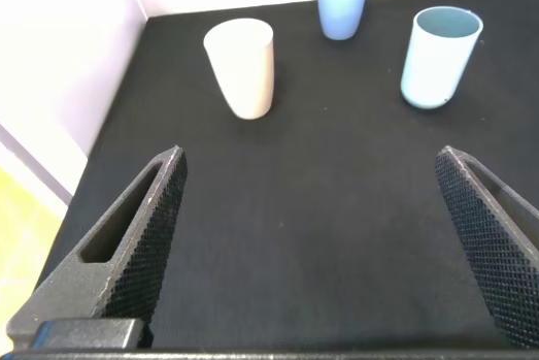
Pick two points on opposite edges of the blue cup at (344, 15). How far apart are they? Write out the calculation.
True size ~ 6.3 cm
Opposite edges: (319, 15), (361, 15)
Apparent size = 361 - 319 = 42 px
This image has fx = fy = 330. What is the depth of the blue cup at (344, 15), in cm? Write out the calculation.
Depth = focal length * true size / apparent size = 330 * 6.3 / 42 = 49.5 cm
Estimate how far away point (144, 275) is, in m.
0.089
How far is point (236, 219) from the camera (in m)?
0.348
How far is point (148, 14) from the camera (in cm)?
66.6
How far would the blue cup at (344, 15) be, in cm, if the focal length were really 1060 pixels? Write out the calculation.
Depth = focal length * true size / apparent size = 1060 * 6.3 / 42 = 159.0 cm
